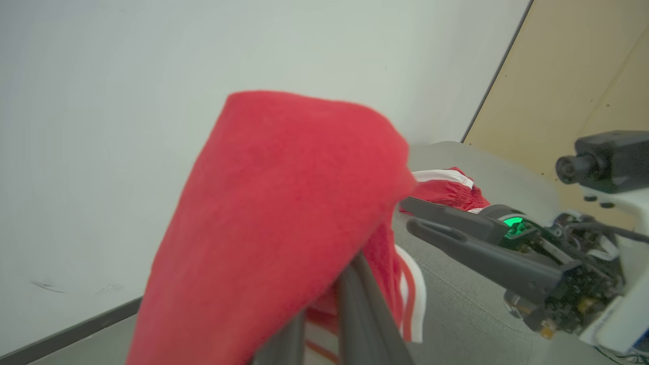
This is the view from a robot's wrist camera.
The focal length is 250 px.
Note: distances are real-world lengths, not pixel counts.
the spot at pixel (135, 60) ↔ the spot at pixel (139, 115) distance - 81 millimetres
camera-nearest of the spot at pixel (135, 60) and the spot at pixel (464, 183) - The spot at pixel (135, 60)
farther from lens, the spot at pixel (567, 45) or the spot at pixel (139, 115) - The spot at pixel (567, 45)
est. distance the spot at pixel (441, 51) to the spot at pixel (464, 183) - 698 millimetres
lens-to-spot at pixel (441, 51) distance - 909 millimetres
